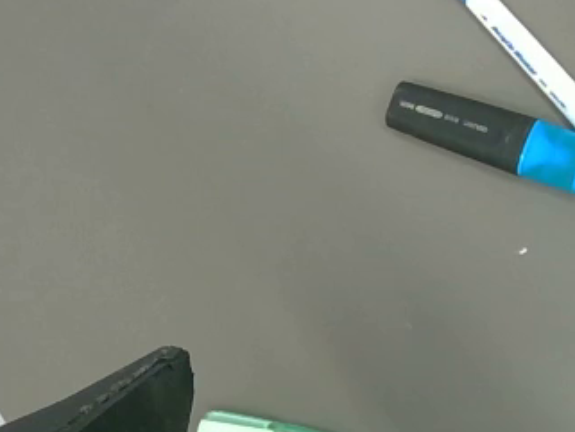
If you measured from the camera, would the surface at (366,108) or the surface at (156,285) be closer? The surface at (366,108).
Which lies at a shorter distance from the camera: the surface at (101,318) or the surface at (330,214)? The surface at (330,214).
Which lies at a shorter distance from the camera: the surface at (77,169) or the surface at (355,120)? The surface at (355,120).
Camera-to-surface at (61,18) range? 478 millimeters.
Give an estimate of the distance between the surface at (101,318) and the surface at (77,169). 94 millimeters.
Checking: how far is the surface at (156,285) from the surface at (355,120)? 154 millimeters.
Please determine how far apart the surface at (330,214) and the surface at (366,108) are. 58 millimeters.
